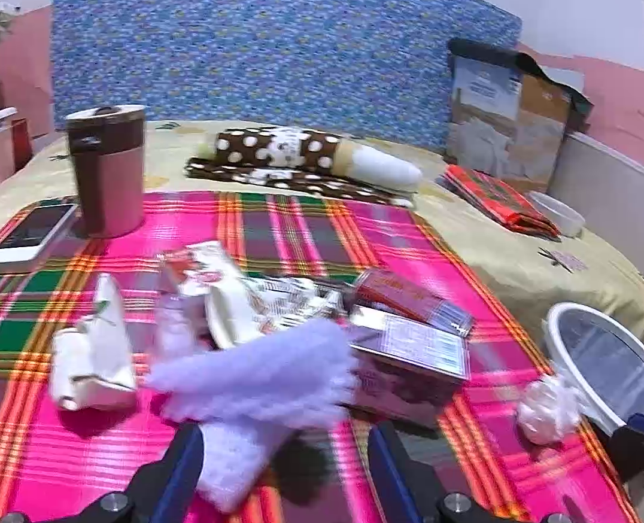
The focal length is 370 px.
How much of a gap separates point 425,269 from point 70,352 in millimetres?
342

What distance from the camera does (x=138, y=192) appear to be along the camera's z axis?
0.357 metres

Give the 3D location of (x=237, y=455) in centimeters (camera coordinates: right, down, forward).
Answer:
(-3.5, 8.0, 13.6)

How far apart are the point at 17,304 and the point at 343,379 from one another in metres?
0.275

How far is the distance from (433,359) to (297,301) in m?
0.100

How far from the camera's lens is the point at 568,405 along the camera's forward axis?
19.7cm

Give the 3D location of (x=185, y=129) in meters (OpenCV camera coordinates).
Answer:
(-0.447, -0.472, 1.159)

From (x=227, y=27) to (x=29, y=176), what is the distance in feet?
2.857

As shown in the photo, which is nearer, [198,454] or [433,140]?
[198,454]

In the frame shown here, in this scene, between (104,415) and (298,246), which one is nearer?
(104,415)

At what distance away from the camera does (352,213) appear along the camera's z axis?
0.476 meters

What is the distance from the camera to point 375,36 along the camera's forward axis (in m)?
1.270

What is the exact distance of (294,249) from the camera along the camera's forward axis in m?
0.379

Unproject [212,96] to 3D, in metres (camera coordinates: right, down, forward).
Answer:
(-0.390, -0.647, 1.273)

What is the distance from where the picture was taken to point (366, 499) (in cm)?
15.7

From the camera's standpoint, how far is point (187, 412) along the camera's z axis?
0.162 meters

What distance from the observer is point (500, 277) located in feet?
2.145

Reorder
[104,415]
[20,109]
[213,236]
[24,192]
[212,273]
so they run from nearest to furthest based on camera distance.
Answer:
[104,415] → [212,273] → [213,236] → [24,192] → [20,109]

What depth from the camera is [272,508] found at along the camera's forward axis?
144 mm

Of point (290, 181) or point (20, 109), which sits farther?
point (20, 109)

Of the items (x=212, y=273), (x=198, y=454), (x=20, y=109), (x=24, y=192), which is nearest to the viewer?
(x=198, y=454)

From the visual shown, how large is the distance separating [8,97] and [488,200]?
1740mm

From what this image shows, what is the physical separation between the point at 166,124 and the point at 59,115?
1.558ft
